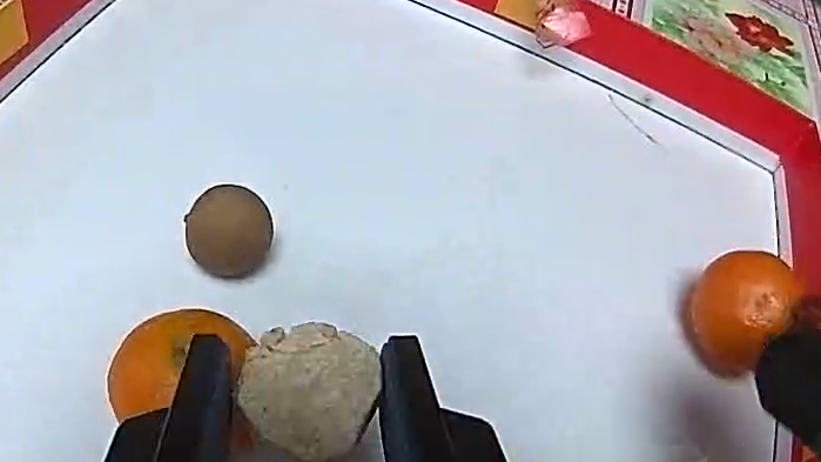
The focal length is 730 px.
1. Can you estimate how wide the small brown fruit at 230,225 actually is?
21 millimetres
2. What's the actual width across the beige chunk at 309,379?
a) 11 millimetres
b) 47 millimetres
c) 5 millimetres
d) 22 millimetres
d) 22 millimetres
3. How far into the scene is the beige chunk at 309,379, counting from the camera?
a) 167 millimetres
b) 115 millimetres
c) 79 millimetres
b) 115 millimetres
